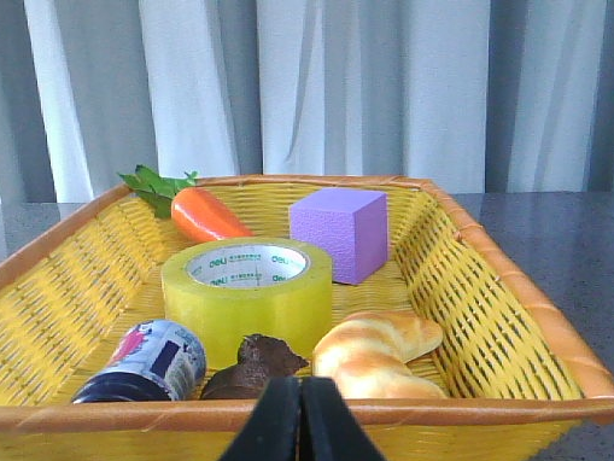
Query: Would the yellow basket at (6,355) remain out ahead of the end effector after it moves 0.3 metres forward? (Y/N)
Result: N
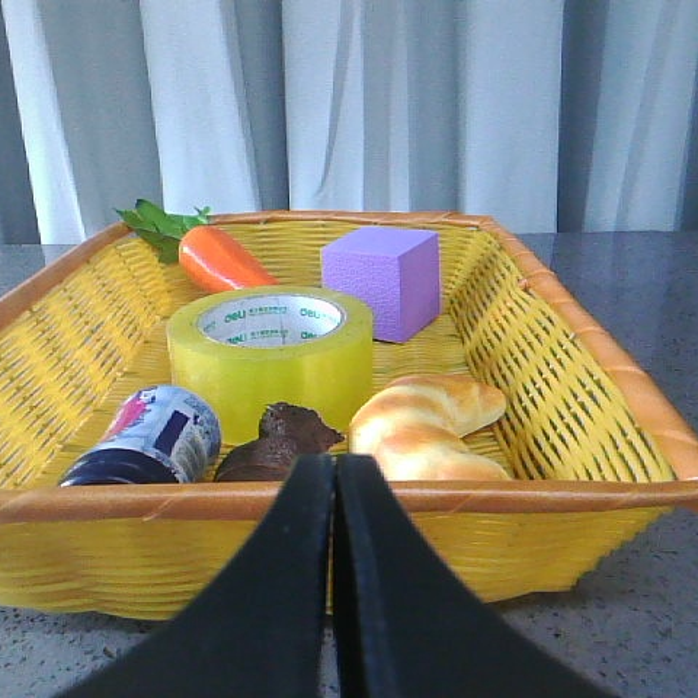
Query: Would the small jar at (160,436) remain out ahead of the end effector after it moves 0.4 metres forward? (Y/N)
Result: N
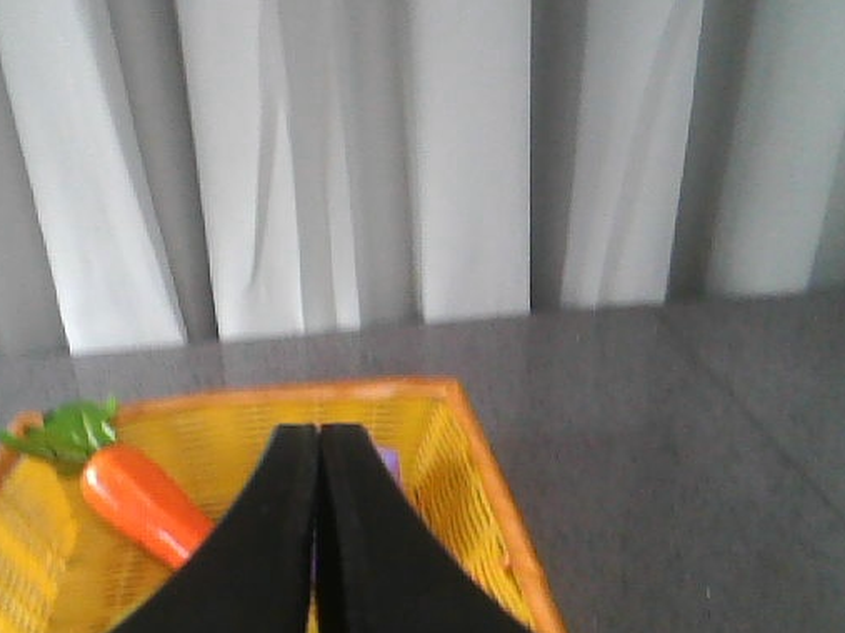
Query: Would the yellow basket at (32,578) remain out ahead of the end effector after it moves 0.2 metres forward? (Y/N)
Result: Y
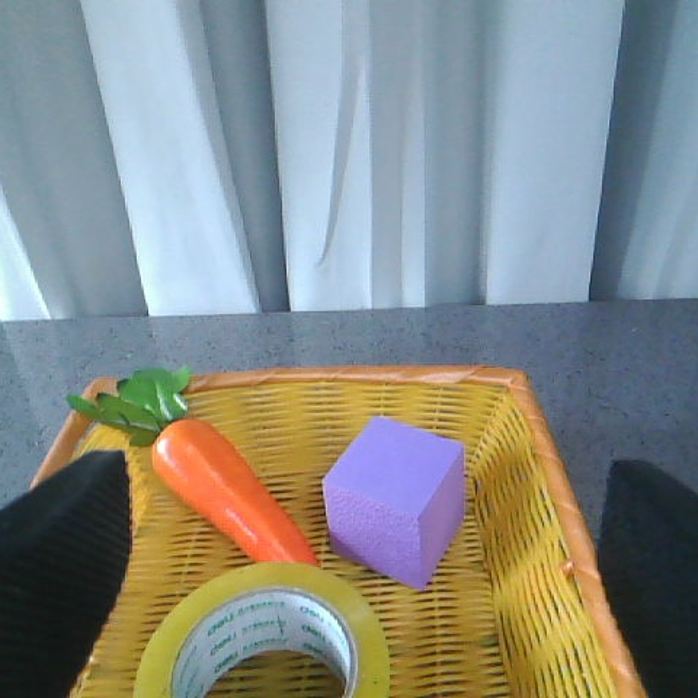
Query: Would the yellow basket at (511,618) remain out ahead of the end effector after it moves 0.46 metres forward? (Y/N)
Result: N
